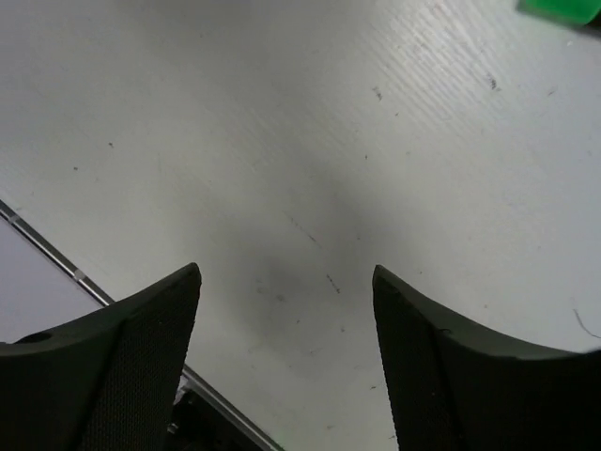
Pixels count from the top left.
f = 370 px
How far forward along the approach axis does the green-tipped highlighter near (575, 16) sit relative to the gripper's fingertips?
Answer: 11.1 cm
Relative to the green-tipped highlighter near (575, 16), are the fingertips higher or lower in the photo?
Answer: lower
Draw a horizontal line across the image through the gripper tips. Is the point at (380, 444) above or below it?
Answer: below
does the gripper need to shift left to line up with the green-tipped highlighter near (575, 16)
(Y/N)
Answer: N
